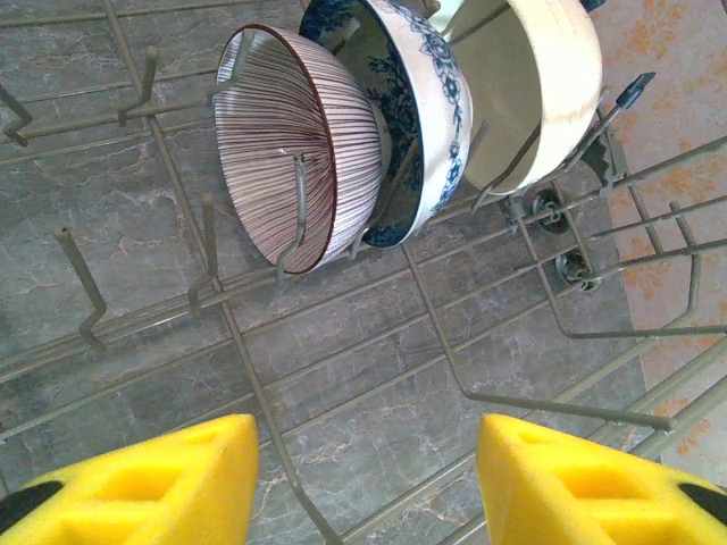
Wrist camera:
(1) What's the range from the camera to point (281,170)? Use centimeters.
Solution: 26 centimeters
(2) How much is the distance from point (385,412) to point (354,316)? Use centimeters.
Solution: 6 centimeters
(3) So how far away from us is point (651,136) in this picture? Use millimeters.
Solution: 413 millimeters
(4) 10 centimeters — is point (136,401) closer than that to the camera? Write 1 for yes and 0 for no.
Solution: 0
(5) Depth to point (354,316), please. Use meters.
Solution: 0.28 meters
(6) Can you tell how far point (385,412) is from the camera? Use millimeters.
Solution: 278 millimeters
